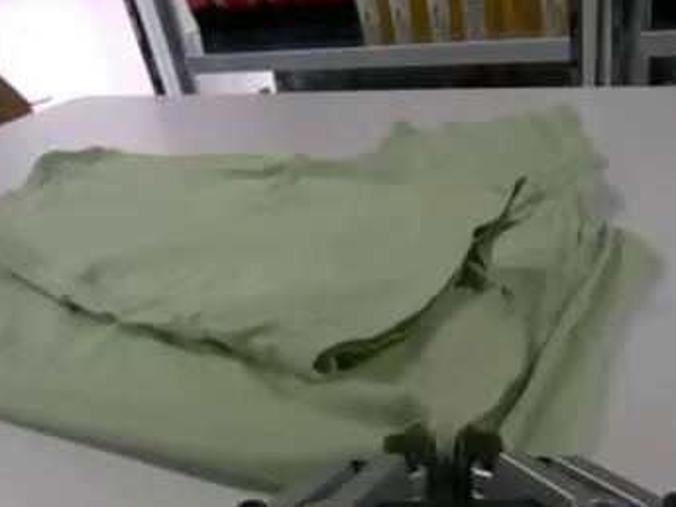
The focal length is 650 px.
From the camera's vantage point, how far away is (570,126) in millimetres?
528

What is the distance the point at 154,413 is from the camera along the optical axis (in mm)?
322

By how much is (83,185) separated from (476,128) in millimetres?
364

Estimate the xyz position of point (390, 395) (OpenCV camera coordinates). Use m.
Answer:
(0.023, 0.061, 0.277)

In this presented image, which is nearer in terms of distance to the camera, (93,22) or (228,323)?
(228,323)

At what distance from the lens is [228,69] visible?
1.52 meters

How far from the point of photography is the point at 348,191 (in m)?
0.50

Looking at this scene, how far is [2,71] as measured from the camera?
2991 millimetres

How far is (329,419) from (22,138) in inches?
29.14

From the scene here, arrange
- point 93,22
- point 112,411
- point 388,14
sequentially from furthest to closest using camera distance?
point 93,22, point 388,14, point 112,411

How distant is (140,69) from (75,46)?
306 millimetres

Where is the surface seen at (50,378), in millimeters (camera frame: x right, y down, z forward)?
(-153, 68, 369)

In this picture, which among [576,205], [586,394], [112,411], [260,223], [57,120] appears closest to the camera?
[586,394]

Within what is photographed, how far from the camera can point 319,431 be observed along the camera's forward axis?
0.923 feet

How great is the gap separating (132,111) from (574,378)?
29.80 inches

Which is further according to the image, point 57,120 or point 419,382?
point 57,120

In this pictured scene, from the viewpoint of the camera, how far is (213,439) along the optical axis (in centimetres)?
29.5

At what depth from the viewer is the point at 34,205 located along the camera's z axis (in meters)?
0.62

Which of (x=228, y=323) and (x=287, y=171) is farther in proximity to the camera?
(x=287, y=171)

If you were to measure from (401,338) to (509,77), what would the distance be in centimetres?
111.9

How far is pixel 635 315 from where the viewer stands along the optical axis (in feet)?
1.02

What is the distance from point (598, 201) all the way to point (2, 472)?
371 mm

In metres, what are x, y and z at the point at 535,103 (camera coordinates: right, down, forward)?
(0.191, -0.144, 0.617)
